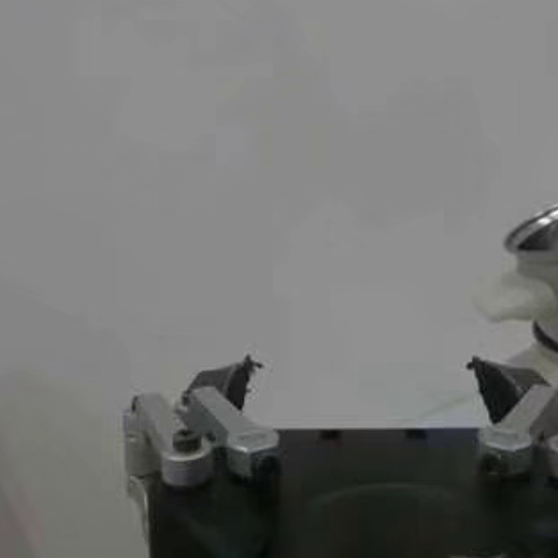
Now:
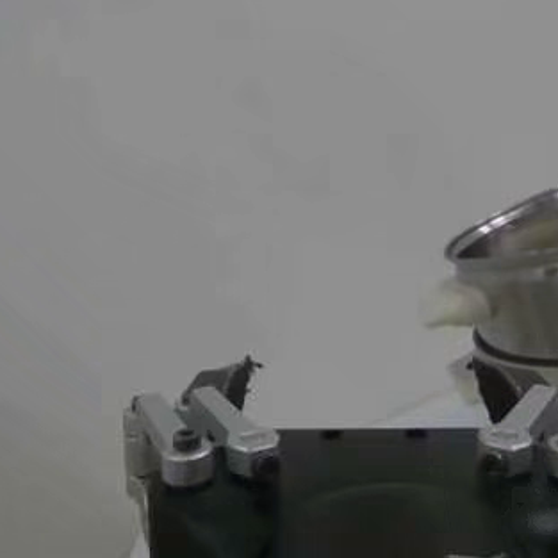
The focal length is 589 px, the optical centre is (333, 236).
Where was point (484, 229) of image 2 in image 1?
[543, 220]
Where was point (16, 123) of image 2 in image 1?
[68, 113]
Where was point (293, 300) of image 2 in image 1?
[338, 292]
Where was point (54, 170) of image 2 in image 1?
[104, 159]
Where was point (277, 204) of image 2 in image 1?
[323, 195]
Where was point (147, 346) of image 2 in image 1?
[192, 336]
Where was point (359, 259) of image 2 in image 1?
[405, 252]
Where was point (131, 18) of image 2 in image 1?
[180, 8]
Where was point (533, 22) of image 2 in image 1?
out of view
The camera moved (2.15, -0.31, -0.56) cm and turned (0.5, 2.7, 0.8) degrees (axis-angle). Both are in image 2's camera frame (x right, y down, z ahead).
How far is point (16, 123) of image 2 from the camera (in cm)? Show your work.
Same point in image 1: (68, 113)
Lens distortion: small
With the camera's turn undone = (68, 113) rotated by (-0.5, -2.7, -0.8) degrees = (33, 120)
Parallax in x = 33 - 16 = 17 px
Pixels from centre = 33 - 333 = -300 px
Depth = (focal length * move right - pixels from centre * move ahead) / parallax = (589 * 2.15 - (-300) * (-0.56)) / 17 = (1266.35 - 168) / 17 = 1098.35 / 17 = 64.6 cm
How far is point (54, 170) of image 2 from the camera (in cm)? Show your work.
Same point in image 1: (104, 159)
Lens distortion: small
With the camera's turn undone = (104, 159) rotated by (-0.5, -2.7, -0.8) degrees = (71, 166)
Parallax in x = 71 - 54 = 17 px
Pixels from centre = 71 - 333 = -262 px
Depth = (focal length * move right - pixels from centre * move ahead) / parallax = (589 * 2.15 - (-262) * (-0.56)) / 17 = (1266.35 - 146.72) / 17 = 1119.63 / 17 = 65.9 cm
